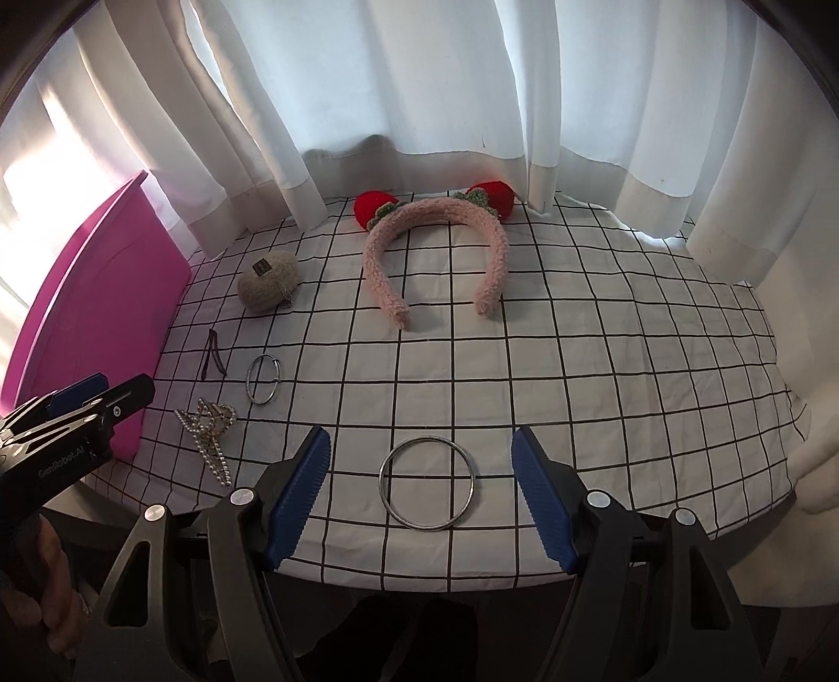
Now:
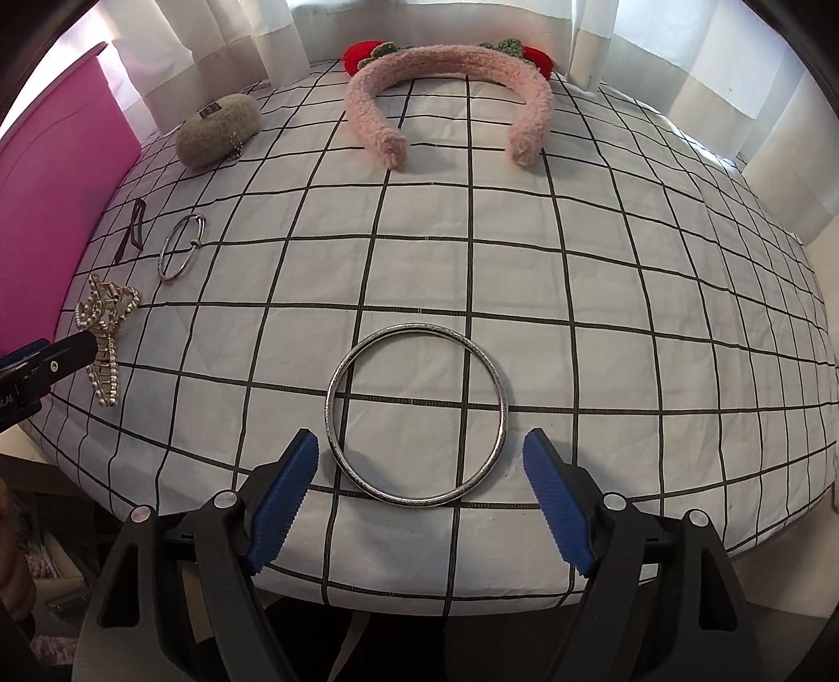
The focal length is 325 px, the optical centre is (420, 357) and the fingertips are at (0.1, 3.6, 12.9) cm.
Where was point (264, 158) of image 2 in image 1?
[311, 311]
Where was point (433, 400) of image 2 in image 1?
[435, 475]
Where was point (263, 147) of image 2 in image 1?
[308, 300]
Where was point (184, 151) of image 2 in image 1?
[247, 300]
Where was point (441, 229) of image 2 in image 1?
[436, 375]
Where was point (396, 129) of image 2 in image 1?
[402, 300]
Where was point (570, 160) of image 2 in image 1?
[521, 301]
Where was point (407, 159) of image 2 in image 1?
[411, 322]
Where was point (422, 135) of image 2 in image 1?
[419, 295]
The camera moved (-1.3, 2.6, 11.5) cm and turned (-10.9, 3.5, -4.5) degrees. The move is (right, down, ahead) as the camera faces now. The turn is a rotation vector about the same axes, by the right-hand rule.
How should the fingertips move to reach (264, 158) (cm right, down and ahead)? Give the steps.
Match in image 1: (311, 311)
Lens distortion: too large to triangulate
Estimated depth: about 17.5 cm
Right of the camera: about -10.9 cm
Down from the camera: about -13.8 cm
From the fingertips = (right, down, depth) - fingertips = (-10.9, -13.8, 17.5) - (0.1, 3.6, 12.9) = (-11.0, -17.4, 4.6) cm
Between the fingers? no
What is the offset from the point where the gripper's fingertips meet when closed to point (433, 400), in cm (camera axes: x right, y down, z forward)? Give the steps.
Match in image 1: (435, 475)
Lens distortion: too large to triangulate
Estimated depth: about 12.4 cm
Right of the camera = (x - centre x) * depth / focal length = (433 - 420) * 12.4 / 325 = 0.5 cm
Down from the camera = (y - centre y) * depth / focal length = (400 - 357) * 12.4 / 325 = 1.6 cm
From the fingertips = (right, down, depth) - fingertips = (0.5, 1.6, 12.4) - (0.1, 3.6, 12.9) = (0.4, -2.0, -0.5) cm
Between the fingers? no
